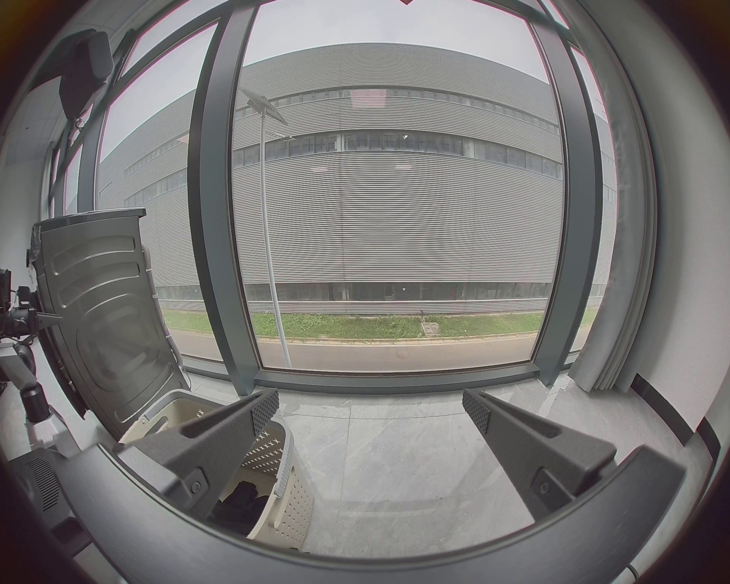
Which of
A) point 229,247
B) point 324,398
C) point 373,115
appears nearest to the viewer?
point 373,115

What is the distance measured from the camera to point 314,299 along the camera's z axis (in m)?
0.763

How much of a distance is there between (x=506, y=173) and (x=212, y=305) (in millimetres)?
1209

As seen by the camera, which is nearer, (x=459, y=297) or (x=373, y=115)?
(x=373, y=115)

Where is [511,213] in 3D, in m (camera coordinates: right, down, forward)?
(0.571, -0.307, 0.633)

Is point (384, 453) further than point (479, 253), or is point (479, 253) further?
point (479, 253)

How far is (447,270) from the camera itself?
0.714 metres

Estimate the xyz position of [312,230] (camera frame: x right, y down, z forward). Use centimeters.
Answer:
(-18.9, -22.1, 67.7)

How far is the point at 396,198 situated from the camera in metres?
0.635

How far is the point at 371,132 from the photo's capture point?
0.558 metres

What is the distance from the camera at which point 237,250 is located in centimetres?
70.7

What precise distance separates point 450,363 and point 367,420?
45.6 cm

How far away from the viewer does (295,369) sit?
0.880m

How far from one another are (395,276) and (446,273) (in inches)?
7.75

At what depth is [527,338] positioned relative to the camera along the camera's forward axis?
31.99 inches

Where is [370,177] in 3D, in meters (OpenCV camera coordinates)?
(0.017, -0.386, 0.612)

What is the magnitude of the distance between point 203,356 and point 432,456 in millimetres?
1206

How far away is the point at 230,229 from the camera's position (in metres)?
0.667

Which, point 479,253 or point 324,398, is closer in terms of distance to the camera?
point 479,253

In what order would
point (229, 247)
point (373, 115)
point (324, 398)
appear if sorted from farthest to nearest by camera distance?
point (324, 398) > point (229, 247) > point (373, 115)

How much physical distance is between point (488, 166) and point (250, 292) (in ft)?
3.493

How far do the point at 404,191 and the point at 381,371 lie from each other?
75.5 cm

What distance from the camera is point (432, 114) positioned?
524 mm
